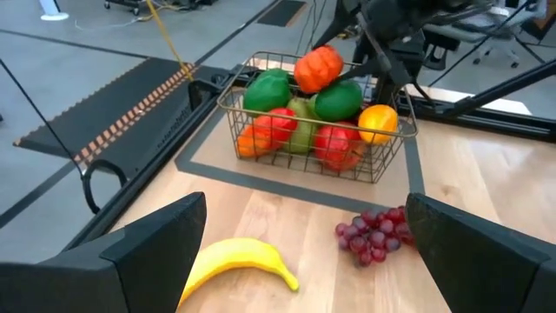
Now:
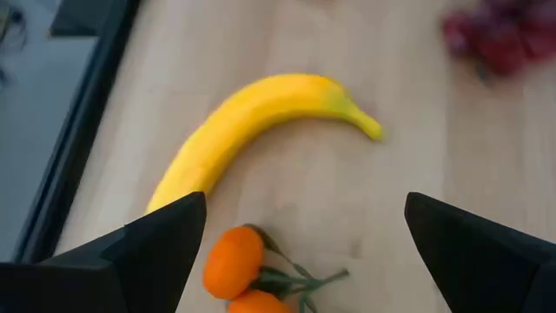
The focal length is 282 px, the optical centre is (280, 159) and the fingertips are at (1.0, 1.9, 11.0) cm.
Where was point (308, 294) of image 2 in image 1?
out of view
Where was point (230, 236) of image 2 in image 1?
out of view
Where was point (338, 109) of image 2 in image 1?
[275, 266]
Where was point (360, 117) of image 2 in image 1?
[287, 274]
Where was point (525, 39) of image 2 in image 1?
[371, 249]
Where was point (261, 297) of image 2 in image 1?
out of view
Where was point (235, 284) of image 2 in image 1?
out of view
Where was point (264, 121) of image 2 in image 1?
[230, 264]
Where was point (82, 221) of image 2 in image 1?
out of view
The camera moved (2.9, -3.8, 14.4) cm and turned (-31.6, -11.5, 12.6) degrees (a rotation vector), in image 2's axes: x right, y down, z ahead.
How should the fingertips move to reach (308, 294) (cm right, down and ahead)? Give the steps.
Same point in image 1: out of view, so can't triangulate
Estimated depth ≈ 18.3 cm
Right of the camera ≈ 1.9 cm
Down from the camera ≈ 8.9 cm
From the fingertips = (right, down, depth) - fingertips = (1.9, 8.9, 18.3) - (1.0, 1.9, 11.0) = (0.9, 7.0, 7.3) cm
Between the fingers? no
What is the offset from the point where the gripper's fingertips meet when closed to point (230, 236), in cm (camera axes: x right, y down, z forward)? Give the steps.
Same point in image 1: out of view, so can't triangulate
Estimated depth ≈ 17.2 cm
Right of the camera = (x - centre x) · depth / focal length = (230 - 280) · 17.2 / 282 = -3.0 cm
Down from the camera = (y - centre y) · depth / focal length = (236 - 159) · 17.2 / 282 = 4.7 cm
From the fingertips = (right, down, depth) - fingertips = (-3.0, 4.7, 17.2) - (1.0, 1.9, 11.0) = (-4.0, 2.8, 6.2) cm
Between the fingers? no
